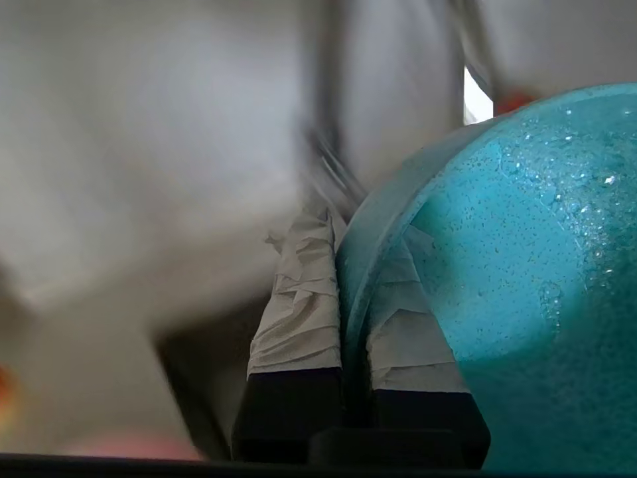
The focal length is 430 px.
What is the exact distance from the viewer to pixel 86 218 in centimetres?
43.3

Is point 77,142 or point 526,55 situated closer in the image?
point 77,142

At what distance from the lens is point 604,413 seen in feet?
0.443

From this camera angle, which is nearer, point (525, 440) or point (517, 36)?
point (525, 440)

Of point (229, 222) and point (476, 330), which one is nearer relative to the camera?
point (476, 330)

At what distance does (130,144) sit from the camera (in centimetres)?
40.6

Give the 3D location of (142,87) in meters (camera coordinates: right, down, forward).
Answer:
(-0.156, -0.134, 0.375)

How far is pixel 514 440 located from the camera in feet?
0.450

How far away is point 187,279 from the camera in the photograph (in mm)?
474

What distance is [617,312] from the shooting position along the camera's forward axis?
0.146m

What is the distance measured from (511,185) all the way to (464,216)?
0.017 metres

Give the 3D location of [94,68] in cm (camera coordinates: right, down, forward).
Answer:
(-18.2, -13.8, 34.1)

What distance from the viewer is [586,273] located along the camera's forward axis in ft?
0.483

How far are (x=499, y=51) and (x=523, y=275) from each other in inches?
23.42

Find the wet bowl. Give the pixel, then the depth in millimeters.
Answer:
(568, 278), 149 millimeters

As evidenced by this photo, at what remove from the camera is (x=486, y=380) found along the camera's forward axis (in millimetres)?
149

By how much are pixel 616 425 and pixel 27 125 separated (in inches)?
16.40

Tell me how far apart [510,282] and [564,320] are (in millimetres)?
22
